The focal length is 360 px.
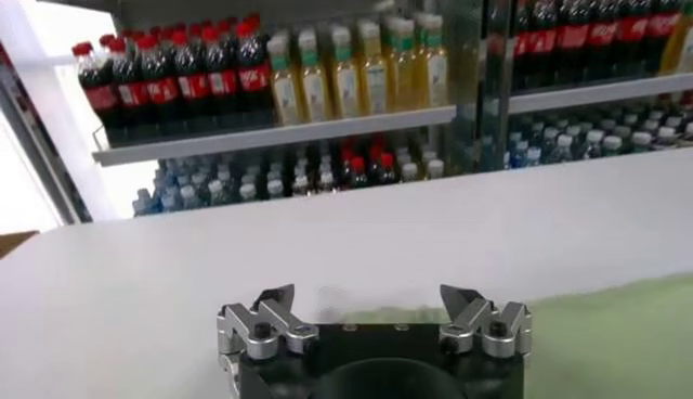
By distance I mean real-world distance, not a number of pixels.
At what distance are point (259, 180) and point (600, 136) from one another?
93.3cm

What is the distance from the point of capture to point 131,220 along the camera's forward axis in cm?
37.1

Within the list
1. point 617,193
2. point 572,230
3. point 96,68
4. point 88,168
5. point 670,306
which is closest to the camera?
point 670,306

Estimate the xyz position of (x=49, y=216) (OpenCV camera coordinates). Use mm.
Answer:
(-1448, 54, 1723)

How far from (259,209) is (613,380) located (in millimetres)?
305

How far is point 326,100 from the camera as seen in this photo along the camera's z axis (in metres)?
0.867

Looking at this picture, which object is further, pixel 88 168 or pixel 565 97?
pixel 88 168

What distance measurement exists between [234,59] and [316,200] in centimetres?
59.9

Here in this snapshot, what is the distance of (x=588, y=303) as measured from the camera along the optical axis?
219 mm

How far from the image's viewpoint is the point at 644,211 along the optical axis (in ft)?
0.967

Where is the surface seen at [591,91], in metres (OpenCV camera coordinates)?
(0.603, -0.278, 0.870)

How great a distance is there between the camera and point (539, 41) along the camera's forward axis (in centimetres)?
83.8

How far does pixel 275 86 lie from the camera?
843mm

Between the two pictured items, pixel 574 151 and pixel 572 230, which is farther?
pixel 574 151

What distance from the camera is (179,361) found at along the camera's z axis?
0.213 metres

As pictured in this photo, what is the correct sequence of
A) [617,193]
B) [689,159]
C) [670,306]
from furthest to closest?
[689,159]
[617,193]
[670,306]

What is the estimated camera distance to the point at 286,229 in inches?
12.99

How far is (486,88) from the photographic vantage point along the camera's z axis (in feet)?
2.536

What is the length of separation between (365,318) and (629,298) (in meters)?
0.164

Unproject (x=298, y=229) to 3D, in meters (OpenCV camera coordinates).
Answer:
(-0.044, 0.022, 0.328)

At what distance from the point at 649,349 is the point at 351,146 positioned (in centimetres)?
88.6

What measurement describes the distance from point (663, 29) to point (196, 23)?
117.6 cm

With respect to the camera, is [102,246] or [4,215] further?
[4,215]
